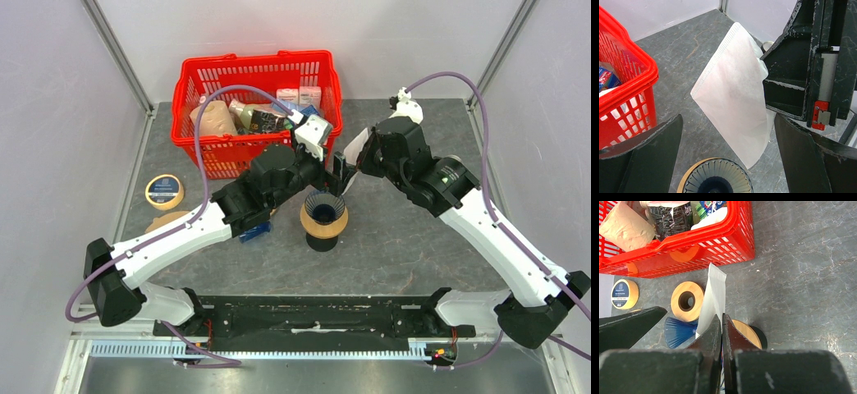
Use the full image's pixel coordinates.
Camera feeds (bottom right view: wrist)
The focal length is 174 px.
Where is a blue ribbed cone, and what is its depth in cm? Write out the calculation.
Pixel: (679, 332)
Edges: (678, 345), (681, 320)
Apparent span = sqrt((681 - 678)**2 + (345 - 320)**2) = 25 px
Physical span ~ 7.0 cm
Distance from the camera = focal length * physical span / apparent span = 174 * 7.0 / 25 = 48.7 cm
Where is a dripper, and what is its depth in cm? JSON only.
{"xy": [747, 332], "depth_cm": 30.6}
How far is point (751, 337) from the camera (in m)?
0.303
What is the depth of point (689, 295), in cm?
52.5
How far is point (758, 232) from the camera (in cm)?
46.9
